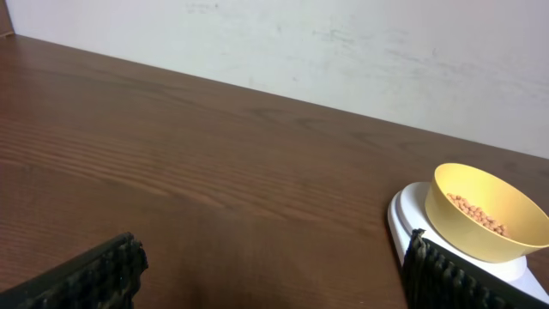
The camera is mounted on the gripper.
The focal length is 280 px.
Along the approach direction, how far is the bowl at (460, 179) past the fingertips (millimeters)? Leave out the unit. 221
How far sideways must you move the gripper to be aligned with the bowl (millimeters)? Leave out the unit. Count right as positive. +225
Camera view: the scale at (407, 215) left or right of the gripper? right
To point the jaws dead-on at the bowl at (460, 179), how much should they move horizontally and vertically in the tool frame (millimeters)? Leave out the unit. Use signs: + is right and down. [+225, +105]
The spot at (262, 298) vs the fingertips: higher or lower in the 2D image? lower
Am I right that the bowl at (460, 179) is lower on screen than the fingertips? no
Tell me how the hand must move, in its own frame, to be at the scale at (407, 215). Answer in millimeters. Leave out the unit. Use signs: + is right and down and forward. [+149, +129, +184]
